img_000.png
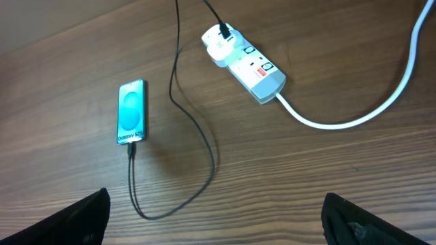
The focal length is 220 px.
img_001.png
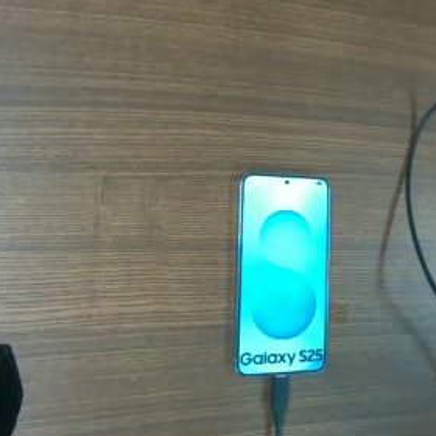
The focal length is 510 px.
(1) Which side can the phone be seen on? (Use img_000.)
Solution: left
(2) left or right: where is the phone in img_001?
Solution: right
